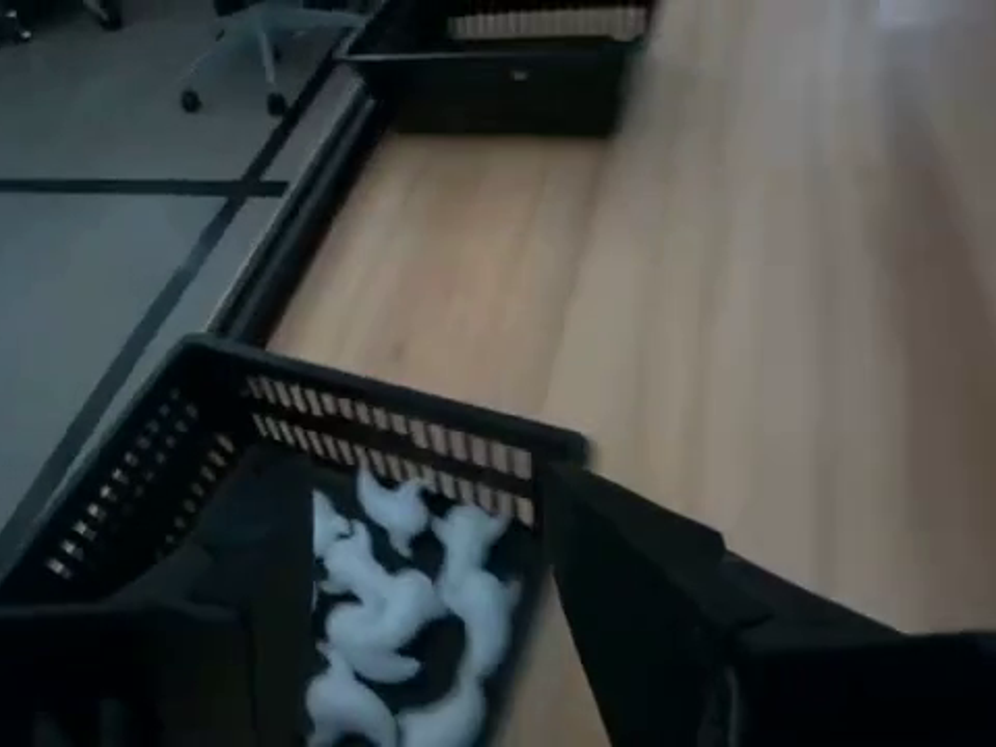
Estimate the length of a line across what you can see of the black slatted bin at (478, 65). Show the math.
True size ≈ 14.1 cm
Edges: (353, 68), (629, 68)
Apparent size = 629 - 353 = 276 px
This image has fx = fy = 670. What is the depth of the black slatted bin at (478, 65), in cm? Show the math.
Distance = focal length · true size / apparent size = 670 · 14.1 / 276 = 34.2 cm
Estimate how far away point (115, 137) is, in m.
2.325
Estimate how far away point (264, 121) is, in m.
2.120
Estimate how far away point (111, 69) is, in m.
2.681
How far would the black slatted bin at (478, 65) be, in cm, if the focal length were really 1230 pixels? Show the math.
Distance = focal length · true size / apparent size = 1230 · 14.1 / 276 = 62.8 cm
